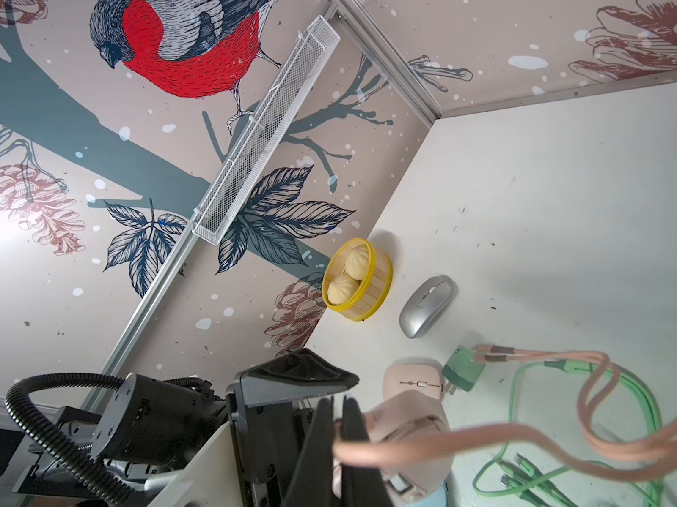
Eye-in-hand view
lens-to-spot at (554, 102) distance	48 centimeters
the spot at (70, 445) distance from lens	16 centimeters
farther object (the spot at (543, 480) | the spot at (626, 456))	the spot at (543, 480)
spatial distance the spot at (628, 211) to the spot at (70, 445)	55 centimeters
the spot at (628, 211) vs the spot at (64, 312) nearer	the spot at (628, 211)
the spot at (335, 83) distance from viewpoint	67 centimeters
